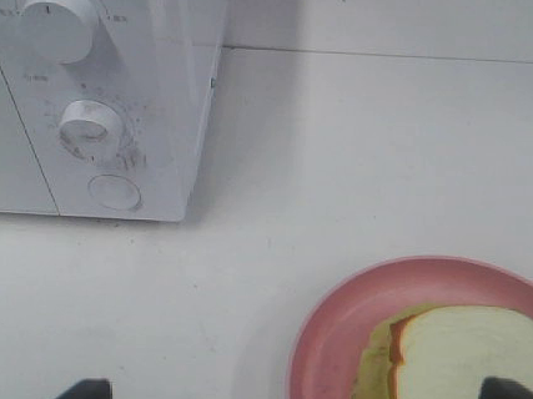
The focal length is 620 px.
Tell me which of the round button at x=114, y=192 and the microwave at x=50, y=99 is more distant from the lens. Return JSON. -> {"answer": "round button"}
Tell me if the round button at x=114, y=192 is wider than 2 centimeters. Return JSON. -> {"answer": true}
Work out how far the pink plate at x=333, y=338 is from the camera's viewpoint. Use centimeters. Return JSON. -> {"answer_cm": 41.3}
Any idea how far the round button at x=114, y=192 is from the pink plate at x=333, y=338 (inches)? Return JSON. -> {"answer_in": 7.2}
